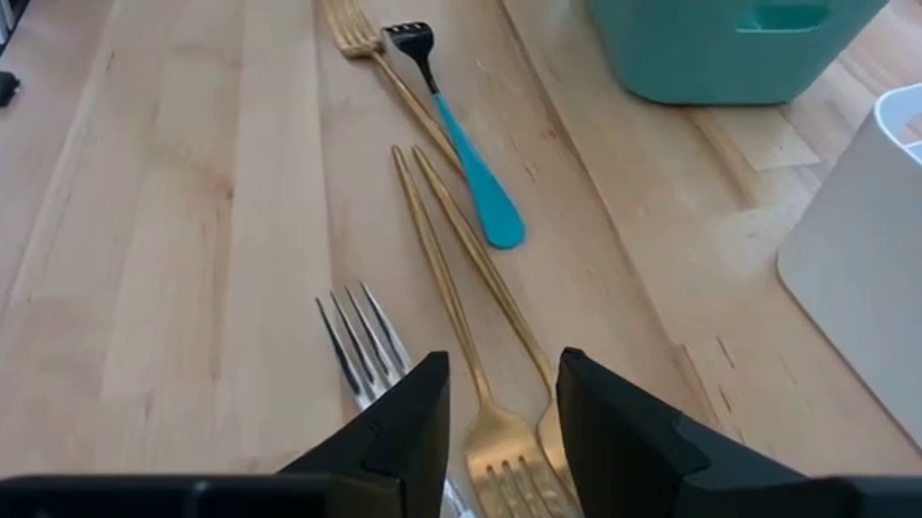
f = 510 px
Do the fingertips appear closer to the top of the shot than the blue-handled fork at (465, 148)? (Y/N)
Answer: N.
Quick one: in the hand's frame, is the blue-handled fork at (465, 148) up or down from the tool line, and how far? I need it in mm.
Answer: It's 28mm up.
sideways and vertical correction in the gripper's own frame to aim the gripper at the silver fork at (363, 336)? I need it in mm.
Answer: The gripper should go 52mm left and 39mm down.
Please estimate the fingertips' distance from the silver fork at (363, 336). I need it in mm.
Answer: I estimate 114mm.
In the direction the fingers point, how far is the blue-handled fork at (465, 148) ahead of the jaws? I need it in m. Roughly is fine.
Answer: Around 0.18m to go.
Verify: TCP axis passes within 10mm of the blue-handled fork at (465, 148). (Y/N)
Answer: N
